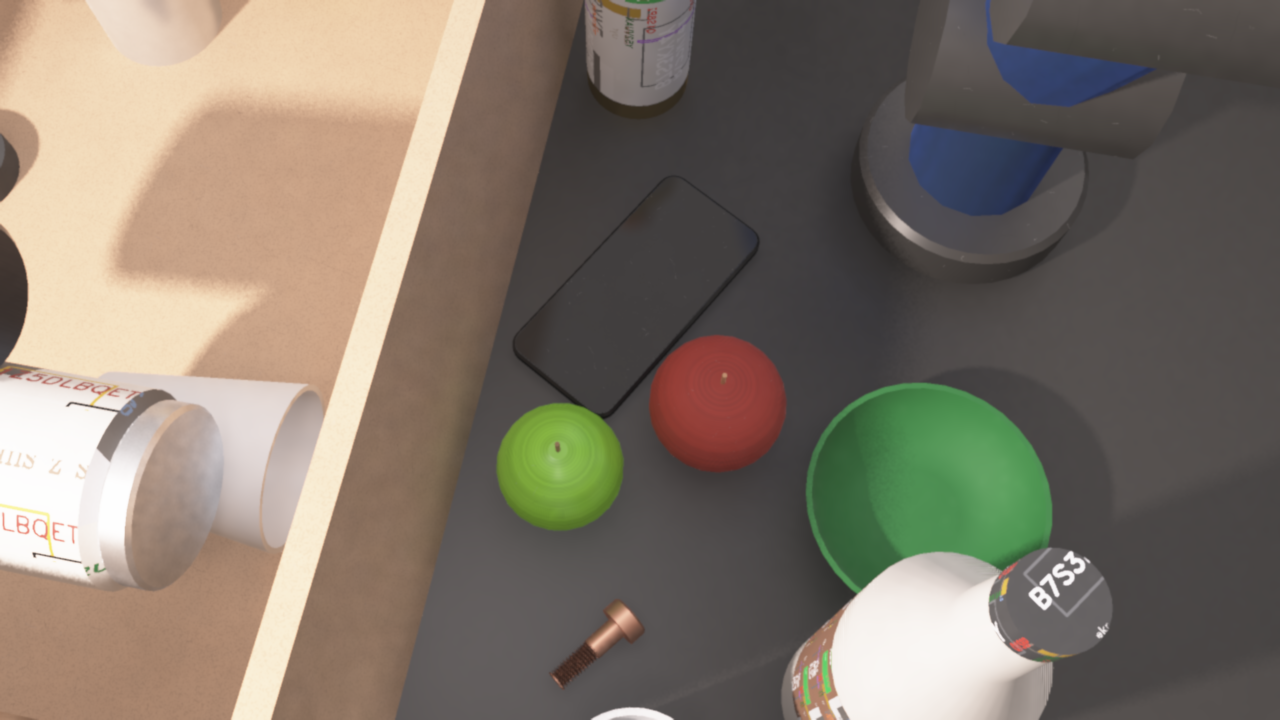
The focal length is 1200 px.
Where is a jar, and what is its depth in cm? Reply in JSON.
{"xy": [103, 480], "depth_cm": 48.8}
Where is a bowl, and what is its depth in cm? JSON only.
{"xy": [924, 483], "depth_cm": 65.7}
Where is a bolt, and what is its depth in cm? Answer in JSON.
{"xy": [601, 641], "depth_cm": 60.9}
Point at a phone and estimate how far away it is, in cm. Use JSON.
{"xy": [635, 296], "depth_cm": 68.8}
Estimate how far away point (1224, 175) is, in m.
0.735
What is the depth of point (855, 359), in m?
0.686
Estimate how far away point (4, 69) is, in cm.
73.8
